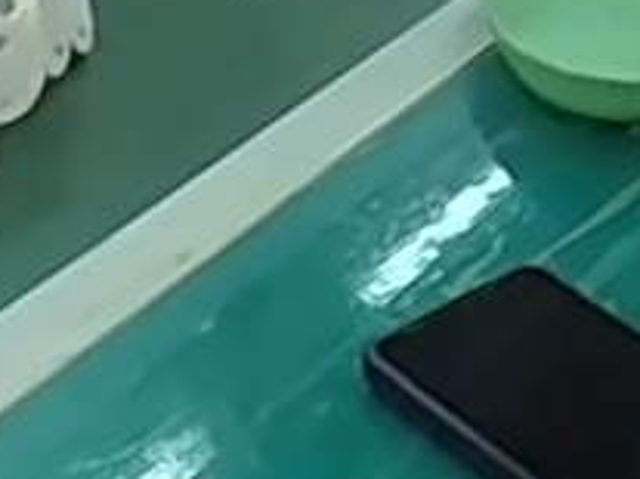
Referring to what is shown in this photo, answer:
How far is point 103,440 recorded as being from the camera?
577mm

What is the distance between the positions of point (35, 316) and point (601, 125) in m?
0.237

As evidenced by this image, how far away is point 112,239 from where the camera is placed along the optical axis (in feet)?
2.249

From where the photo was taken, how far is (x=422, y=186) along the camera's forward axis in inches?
27.11

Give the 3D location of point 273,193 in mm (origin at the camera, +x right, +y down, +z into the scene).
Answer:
(-17, -17, 697)

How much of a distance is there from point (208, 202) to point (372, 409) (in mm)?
150

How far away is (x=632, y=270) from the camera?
0.633 m

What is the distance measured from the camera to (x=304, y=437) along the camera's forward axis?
56.2 cm

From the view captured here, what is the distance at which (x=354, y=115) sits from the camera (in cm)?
74.0

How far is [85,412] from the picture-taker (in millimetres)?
594

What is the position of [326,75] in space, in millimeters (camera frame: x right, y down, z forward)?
(3, -69, 791)

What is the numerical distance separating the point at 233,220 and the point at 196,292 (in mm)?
42

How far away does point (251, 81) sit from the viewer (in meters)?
0.802

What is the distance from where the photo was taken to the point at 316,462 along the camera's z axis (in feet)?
1.814

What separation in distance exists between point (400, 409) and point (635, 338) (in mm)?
82

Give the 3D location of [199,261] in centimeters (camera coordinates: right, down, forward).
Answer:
(-4.2, 0.8, 66.2)
